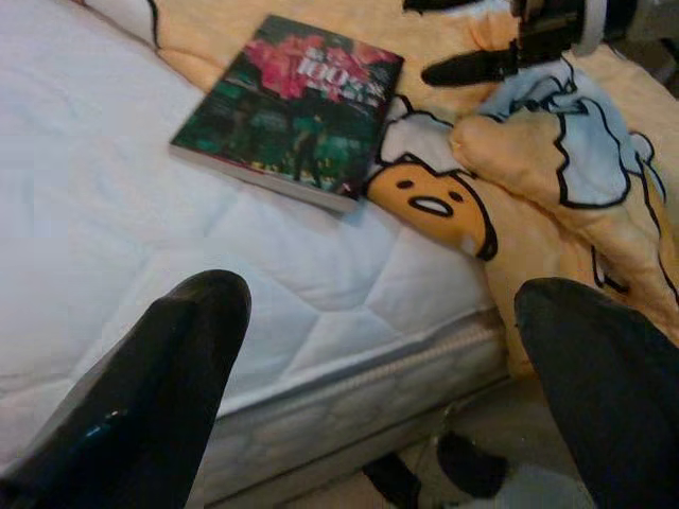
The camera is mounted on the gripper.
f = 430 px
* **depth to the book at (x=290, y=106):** 333 millimetres.
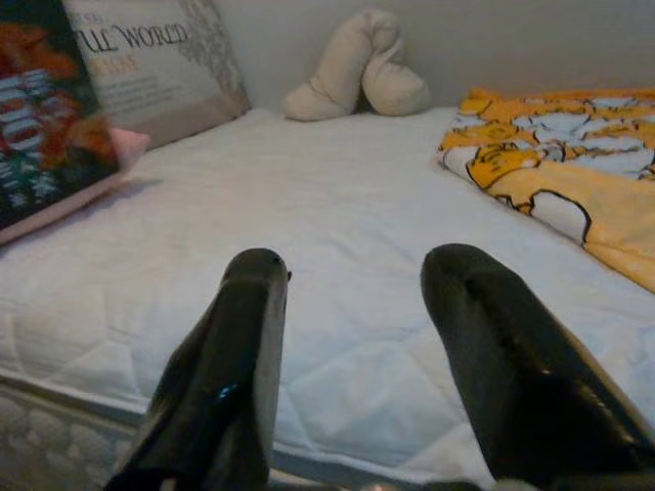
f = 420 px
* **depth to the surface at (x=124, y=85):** 1035 millimetres.
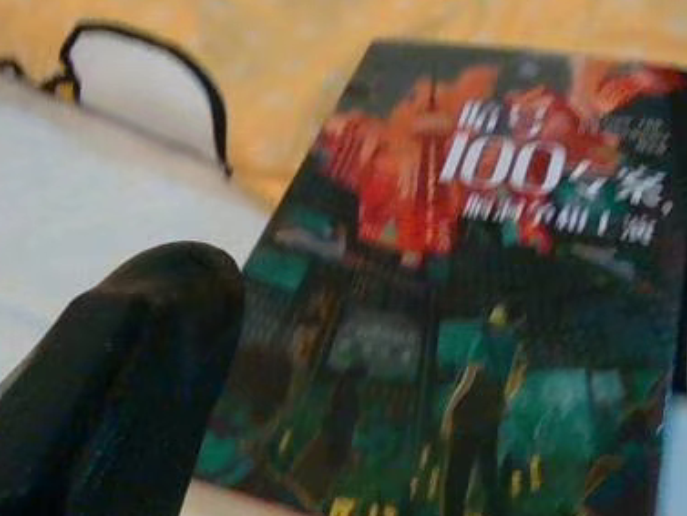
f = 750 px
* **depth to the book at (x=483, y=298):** 223 millimetres.
